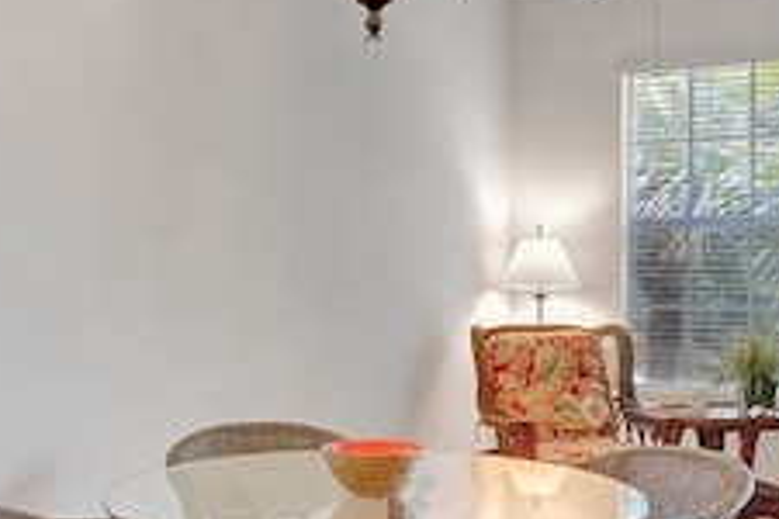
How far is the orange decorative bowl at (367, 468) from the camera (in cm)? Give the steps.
Edge pixels: (323, 449), (423, 449)
Physical size ≈ 21.6 cm
Size in the image = 423 − 323 = 100 px
Focal length ≈ 1080 px
Distance from the camera = focal length × physical size / size in the image = 1080 × 21.6 / 100 = 233.3 cm
